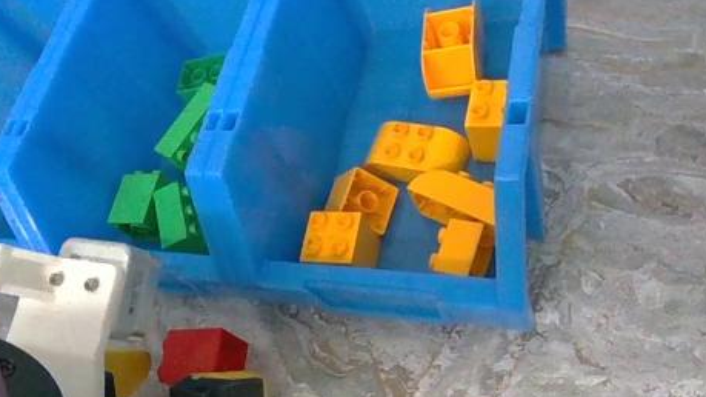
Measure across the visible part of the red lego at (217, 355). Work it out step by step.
Physical span ≈ 4.8 cm
Edge pixels: (164, 358), (247, 354)
Span in the image = √((247 − 164)² + (358 − 354)²) = 83 px
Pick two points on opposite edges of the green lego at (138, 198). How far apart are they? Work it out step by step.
Physical span ≈ 4.5 cm
Edge pixels: (131, 236), (143, 172)
Span in the image = √((143 − 131)² + (236 − 172)²) = 65 px
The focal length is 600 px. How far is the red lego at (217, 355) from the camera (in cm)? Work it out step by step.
Depth = focal length × physical span ÷ span in the image = 600 × 4.8 ÷ 83 = 34.7 cm
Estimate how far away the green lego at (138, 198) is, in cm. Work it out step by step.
Depth = focal length × physical span ÷ span in the image = 600 × 4.5 ÷ 65 = 41.5 cm
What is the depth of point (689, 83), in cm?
34.6
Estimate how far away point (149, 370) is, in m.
0.387
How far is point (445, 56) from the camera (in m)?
0.363
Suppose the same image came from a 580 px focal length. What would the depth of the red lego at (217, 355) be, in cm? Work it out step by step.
Depth = focal length × physical span ÷ span in the image = 580 × 4.8 ÷ 83 = 33.5 cm
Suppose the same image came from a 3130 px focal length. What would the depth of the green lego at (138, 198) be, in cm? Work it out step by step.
Depth = focal length × physical span ÷ span in the image = 3130 × 4.5 ÷ 65 = 216.7 cm
